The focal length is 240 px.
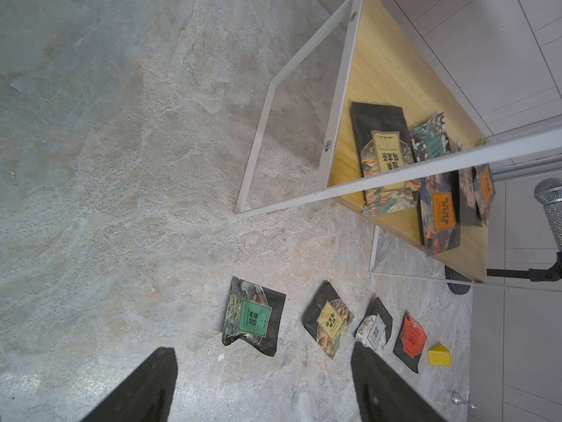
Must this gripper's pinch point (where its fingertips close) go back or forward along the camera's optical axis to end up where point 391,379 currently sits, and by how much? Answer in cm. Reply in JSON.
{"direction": "back", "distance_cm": 2.1}

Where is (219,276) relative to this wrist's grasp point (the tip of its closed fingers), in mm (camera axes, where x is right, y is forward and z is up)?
(-70, 186, -21)

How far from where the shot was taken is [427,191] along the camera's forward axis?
0.238 metres

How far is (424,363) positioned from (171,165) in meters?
0.589

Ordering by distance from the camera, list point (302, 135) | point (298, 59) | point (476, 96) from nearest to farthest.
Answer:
point (298, 59) < point (302, 135) < point (476, 96)

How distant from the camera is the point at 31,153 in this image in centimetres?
19.9

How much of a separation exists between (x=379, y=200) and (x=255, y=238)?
0.167 metres

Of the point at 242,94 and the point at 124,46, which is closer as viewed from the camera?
the point at 124,46

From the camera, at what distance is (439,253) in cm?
25.3

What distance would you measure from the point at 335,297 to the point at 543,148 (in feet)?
1.039

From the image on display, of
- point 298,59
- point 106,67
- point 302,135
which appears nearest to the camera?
point 106,67

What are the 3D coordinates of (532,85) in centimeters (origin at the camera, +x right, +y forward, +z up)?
(51.6, 53.4, 24.0)

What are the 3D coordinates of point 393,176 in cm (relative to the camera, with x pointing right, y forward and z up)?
(6.2, 13.6, 1.8)

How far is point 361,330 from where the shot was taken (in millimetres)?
395

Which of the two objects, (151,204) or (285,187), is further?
(285,187)

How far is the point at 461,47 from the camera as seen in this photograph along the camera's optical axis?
19.97 inches

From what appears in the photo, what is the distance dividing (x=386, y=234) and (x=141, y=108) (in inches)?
17.54

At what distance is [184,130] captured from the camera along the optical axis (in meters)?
0.278

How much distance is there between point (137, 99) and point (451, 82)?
0.646 meters

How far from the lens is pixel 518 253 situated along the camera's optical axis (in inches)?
26.22

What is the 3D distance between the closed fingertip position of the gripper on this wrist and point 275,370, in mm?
258

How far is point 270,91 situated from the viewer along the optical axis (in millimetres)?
354

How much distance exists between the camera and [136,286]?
0.756 ft

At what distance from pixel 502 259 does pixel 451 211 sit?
616 mm

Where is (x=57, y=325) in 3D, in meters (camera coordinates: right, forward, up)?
(-0.201, 0.193, -0.096)

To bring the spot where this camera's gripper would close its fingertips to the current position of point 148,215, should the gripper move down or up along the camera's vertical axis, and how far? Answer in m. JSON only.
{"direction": "up", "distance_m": 0.049}

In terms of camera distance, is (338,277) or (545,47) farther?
(545,47)
